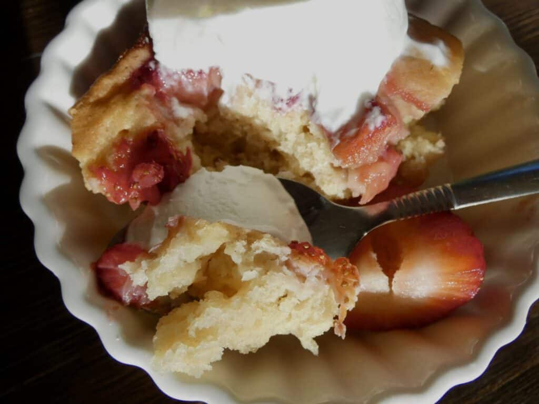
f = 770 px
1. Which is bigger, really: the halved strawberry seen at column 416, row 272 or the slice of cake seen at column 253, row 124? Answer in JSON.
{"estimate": "slice of cake"}
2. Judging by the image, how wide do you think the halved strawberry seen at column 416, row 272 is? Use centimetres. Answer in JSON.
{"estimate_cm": 2.5}
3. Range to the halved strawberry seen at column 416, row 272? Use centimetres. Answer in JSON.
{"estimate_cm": 17.6}
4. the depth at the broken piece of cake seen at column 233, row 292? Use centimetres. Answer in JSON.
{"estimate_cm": 16.5}
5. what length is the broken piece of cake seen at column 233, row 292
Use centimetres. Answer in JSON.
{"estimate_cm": 5.2}
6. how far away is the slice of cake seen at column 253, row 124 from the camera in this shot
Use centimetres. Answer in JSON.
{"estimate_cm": 18.5}
